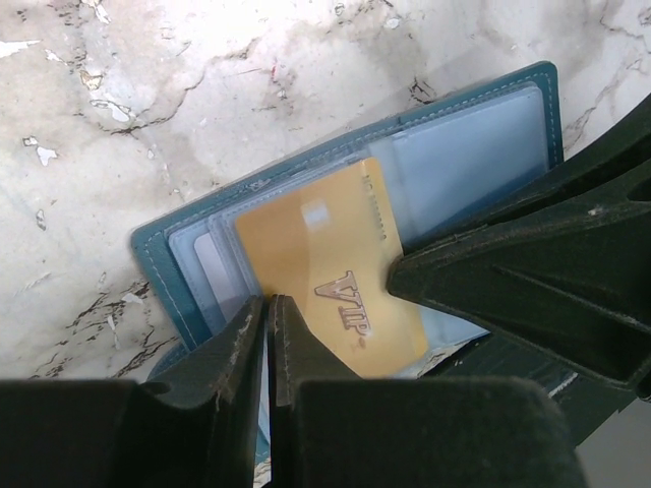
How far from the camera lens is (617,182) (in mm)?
127

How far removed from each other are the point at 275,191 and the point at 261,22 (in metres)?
0.05

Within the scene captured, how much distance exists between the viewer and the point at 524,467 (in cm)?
3.1

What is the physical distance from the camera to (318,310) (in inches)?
6.20

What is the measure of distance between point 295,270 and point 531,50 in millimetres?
149

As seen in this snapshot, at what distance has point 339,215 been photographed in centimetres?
15.2

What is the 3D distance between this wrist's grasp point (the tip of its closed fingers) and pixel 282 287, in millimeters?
8

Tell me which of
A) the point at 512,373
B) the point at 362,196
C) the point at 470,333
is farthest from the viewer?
the point at 512,373

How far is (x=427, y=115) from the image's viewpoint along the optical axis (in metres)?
0.15

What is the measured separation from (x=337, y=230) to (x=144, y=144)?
2.68 inches

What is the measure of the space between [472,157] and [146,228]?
0.12m

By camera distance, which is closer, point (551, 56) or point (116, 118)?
point (116, 118)

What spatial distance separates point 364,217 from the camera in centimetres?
15.7

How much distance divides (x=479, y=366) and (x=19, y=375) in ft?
0.67

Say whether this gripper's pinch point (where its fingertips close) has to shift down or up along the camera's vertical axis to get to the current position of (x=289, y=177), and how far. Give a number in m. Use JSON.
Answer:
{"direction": "up", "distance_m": 0.043}

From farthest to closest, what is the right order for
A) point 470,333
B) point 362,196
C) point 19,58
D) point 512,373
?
point 512,373, point 470,333, point 362,196, point 19,58

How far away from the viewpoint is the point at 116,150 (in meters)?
0.12

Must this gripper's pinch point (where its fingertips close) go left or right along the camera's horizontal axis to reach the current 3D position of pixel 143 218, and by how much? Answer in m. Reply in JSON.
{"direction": "left", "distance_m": 0.037}

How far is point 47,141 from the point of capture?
11.5 cm

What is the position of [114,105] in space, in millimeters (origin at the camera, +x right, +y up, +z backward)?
(-61, 40, -122)

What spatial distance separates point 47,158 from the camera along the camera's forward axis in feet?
0.38

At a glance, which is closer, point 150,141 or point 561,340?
point 150,141

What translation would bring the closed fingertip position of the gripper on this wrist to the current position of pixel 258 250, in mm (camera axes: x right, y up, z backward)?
(-3, 18, 4)

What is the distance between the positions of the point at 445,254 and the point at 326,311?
45 millimetres

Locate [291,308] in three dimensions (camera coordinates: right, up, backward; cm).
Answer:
(-1.0, -1.9, -12.7)

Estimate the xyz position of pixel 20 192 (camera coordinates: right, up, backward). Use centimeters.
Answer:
(-8.4, 1.4, -11.4)
